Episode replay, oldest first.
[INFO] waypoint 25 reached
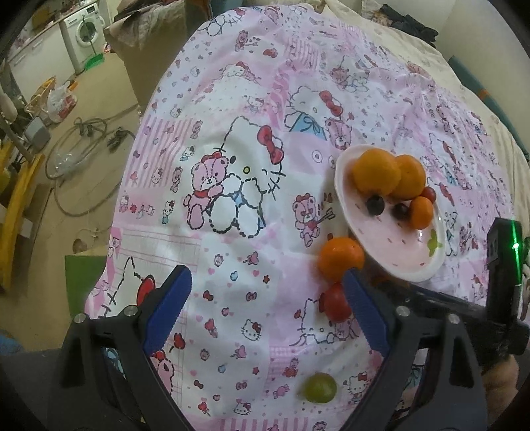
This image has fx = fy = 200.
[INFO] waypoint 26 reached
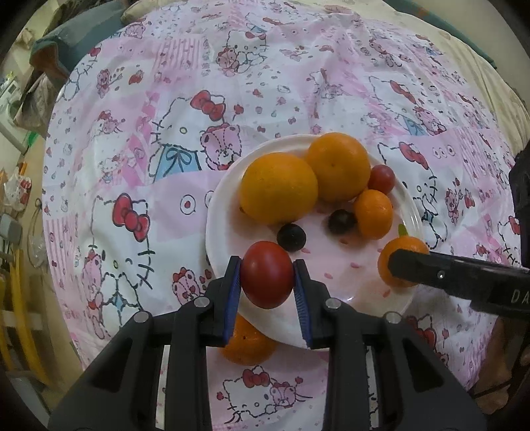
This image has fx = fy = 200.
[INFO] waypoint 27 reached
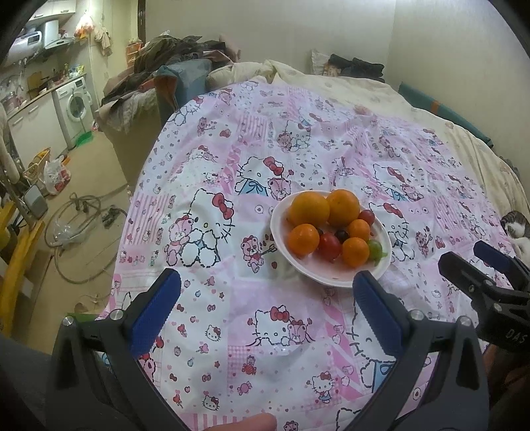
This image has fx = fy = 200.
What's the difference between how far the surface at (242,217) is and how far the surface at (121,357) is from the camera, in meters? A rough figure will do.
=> 0.27 meters
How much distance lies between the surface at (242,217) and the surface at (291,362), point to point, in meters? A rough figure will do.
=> 0.21 meters
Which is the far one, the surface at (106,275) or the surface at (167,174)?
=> The surface at (106,275)
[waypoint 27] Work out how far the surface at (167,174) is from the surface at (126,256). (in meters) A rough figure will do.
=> 0.18 meters
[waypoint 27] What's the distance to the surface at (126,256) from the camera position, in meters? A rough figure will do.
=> 0.27 meters
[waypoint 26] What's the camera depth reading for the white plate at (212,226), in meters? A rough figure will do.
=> 0.15 meters
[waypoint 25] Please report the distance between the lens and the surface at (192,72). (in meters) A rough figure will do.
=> 0.25 meters
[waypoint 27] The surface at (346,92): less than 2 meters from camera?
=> Yep
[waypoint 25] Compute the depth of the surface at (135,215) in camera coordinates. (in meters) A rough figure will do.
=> 0.20 meters
